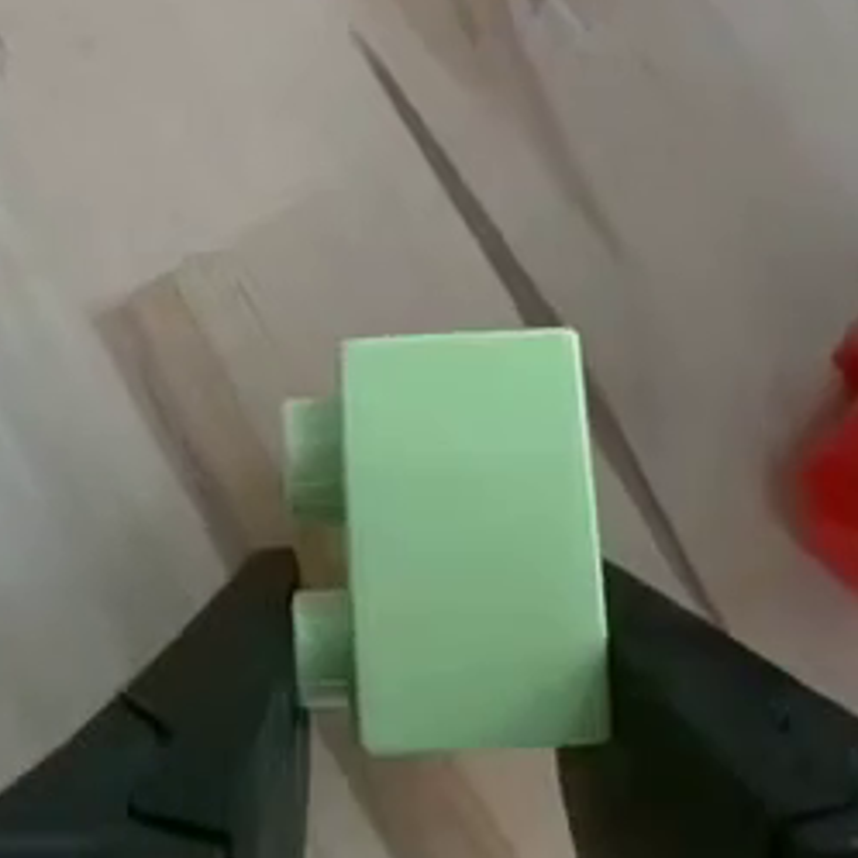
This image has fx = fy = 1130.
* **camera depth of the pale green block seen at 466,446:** 3 inches
